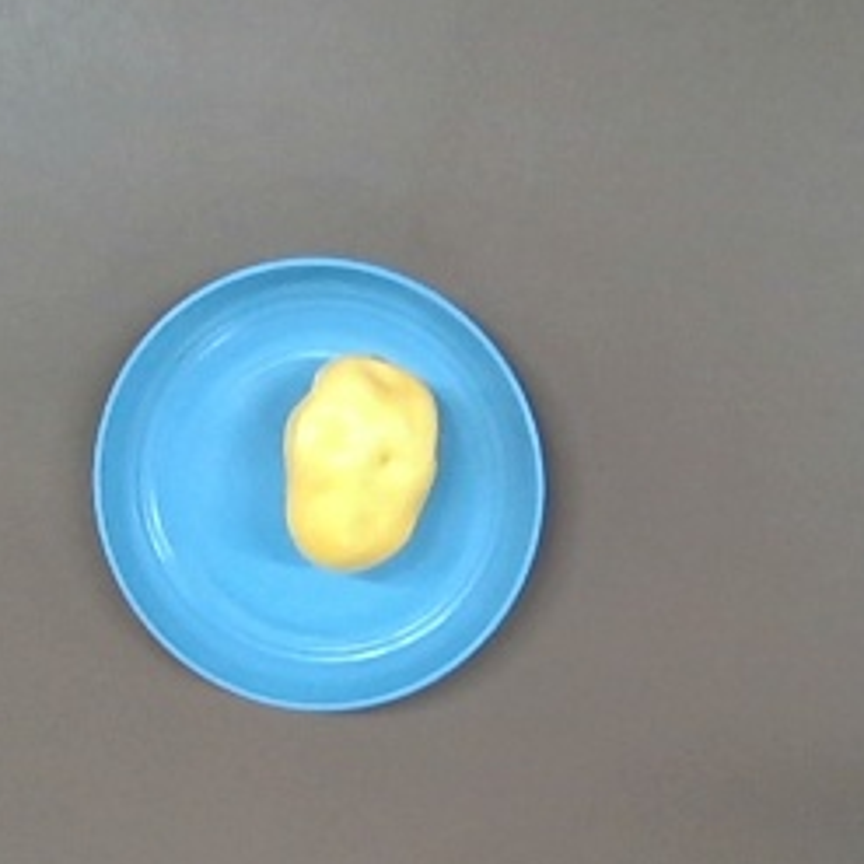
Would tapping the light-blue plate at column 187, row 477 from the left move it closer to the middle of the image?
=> yes
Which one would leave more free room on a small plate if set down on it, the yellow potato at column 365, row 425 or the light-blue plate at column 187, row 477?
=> the yellow potato
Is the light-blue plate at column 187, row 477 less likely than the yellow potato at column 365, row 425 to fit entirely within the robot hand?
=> yes
